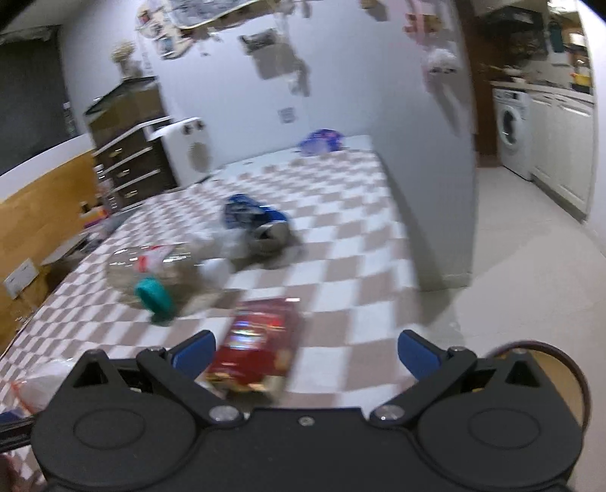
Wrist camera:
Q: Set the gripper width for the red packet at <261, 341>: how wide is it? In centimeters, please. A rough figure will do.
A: 6 centimeters.
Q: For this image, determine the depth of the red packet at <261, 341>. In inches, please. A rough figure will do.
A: 8 inches.
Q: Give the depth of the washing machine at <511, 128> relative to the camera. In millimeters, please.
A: 1927 millimeters.
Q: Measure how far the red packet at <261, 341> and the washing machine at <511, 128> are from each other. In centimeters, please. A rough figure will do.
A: 292 centimeters.
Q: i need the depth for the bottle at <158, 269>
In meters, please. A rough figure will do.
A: 0.28 meters.
